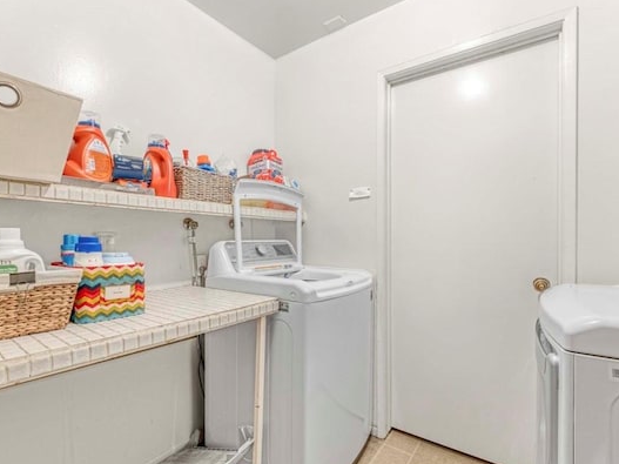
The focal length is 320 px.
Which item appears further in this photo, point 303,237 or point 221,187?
point 303,237

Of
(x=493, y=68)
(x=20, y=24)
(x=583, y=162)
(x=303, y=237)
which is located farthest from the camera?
(x=303, y=237)

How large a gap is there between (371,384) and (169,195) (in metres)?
1.49

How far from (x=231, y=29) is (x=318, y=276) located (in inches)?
63.0

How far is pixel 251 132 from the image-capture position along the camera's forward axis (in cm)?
211

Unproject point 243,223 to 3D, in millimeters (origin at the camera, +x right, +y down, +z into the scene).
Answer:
(-429, -51, 2029)

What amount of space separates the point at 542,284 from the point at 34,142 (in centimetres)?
198

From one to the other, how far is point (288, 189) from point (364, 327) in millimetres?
880

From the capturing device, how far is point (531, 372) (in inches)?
59.5

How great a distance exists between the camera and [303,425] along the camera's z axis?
1.23 m

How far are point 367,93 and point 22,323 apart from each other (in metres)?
1.88

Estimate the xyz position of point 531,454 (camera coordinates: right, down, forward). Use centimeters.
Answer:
(102, 102, 151)

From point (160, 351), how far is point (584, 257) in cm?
189

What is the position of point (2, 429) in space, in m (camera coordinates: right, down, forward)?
(-1.03, 0.66, 1.00)

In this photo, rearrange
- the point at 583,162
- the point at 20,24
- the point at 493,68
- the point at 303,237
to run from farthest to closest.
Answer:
1. the point at 303,237
2. the point at 493,68
3. the point at 583,162
4. the point at 20,24

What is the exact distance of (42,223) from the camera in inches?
45.2

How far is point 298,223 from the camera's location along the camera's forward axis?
6.60ft

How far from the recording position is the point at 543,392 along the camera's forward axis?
1.02m

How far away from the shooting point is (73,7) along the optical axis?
1.27m

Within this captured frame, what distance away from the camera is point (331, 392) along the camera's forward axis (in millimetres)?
1367

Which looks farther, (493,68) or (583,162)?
(493,68)

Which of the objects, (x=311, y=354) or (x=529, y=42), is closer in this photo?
(x=311, y=354)

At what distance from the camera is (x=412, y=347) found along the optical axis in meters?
1.82
